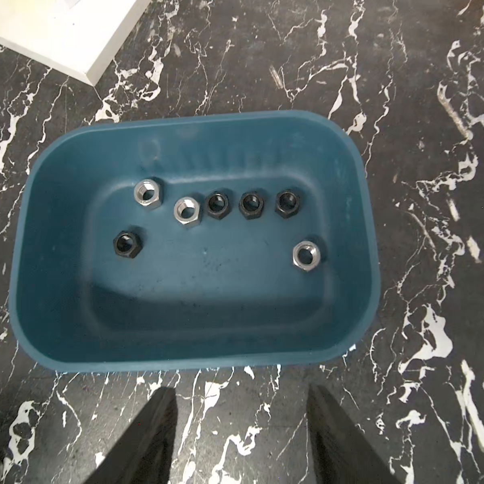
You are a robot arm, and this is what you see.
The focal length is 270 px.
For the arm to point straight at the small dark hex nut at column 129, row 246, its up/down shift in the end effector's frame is 2.4 centimeters down.
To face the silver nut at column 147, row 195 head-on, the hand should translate 9.4 centimeters to the left and 1.1 centimeters up.
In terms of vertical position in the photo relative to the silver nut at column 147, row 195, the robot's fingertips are further down.
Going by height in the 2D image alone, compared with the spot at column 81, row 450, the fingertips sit higher.
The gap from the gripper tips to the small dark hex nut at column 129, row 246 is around 19.2 centimeters.
